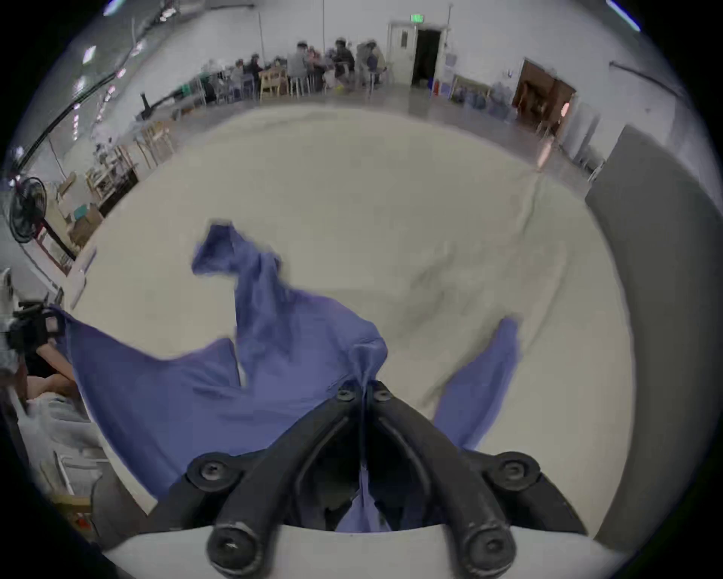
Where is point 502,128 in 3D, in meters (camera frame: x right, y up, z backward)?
(2.870, 3.278, -2.890)

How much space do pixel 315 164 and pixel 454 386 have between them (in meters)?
0.556

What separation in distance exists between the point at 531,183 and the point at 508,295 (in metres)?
0.556

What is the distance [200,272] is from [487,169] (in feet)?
2.605

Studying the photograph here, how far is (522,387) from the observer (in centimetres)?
22.9

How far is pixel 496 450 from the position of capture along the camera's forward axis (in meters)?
0.189

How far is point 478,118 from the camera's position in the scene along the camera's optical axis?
2.970 m

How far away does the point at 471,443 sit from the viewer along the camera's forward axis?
19.0 centimetres

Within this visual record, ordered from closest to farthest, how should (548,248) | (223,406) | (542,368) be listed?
(223,406)
(542,368)
(548,248)

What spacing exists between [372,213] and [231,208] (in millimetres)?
313

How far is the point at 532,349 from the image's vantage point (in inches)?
10.11

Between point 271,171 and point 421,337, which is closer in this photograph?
point 421,337

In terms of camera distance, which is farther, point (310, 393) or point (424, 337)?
point (424, 337)

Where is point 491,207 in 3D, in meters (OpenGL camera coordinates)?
(0.306, 0.194, -0.420)

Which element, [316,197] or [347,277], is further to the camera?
[316,197]

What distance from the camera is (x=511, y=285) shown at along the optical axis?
1.027 feet

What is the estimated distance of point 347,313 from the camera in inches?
10.82

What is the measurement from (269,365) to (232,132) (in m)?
1.069

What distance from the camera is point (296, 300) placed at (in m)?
0.281

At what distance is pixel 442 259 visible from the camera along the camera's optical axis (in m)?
0.334

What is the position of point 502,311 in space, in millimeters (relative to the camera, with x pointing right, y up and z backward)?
(222, -34, -288)

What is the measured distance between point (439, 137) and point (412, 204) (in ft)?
1.630

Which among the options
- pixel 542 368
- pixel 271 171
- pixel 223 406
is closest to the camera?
pixel 223 406
